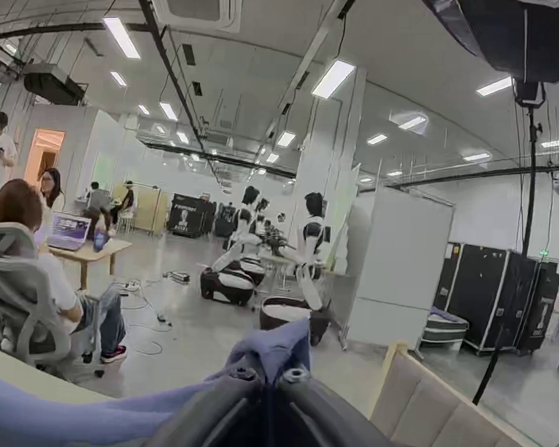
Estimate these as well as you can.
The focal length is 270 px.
(1) What depth would a depth sensor at the camera report for the spot at [203, 335]? Report lengths in meters. Digits only.
Solution: 2.30
(2) What depth would a depth sensor at the camera report for the spot at [171, 203]? Report lengths in meters. Digits only.
Solution: 6.86
(3) What depth would a depth sensor at the camera report for the spot at [392, 217]? Report lengths in meters. Digits only.
Solution: 2.67
(4) What depth would a depth sensor at the camera report for the spot at [465, 124]? Report lengths in meters. Digits only.
Solution: 6.06
(5) What depth would a depth sensor at the camera report for the spot at [477, 352]? Report lengths in meters. Digits only.
Solution: 2.74
